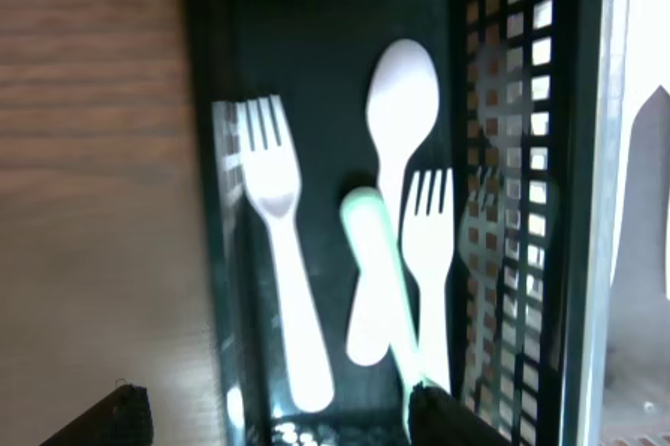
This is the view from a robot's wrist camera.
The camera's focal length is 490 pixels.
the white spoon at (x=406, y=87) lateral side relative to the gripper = right
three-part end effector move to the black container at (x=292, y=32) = right: 10 mm / up: 60 mm / forward: 177 mm
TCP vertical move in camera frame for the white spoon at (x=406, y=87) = up
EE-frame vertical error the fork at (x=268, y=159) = up: 4 mm
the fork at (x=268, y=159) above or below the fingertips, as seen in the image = above
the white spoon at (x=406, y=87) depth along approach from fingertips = 168 mm
